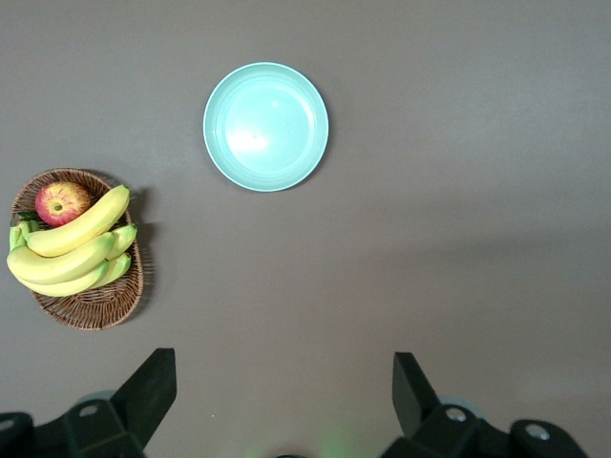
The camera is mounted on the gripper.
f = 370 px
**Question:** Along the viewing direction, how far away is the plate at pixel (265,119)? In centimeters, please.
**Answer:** I'd estimate 60.0 cm.

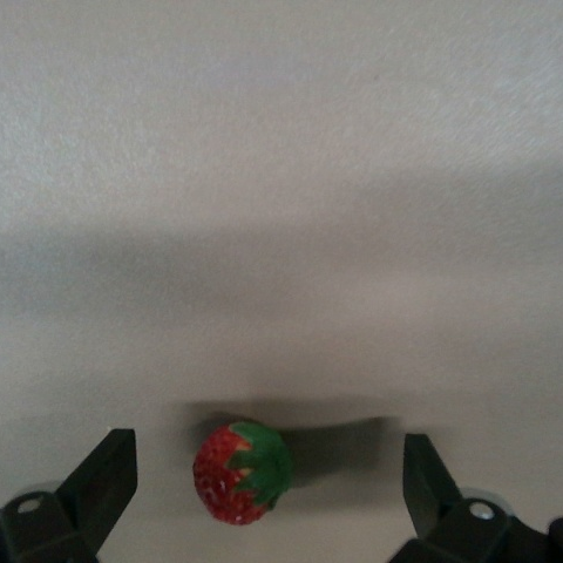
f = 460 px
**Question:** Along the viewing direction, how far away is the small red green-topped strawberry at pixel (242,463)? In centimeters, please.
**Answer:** I'd estimate 14.1 cm.

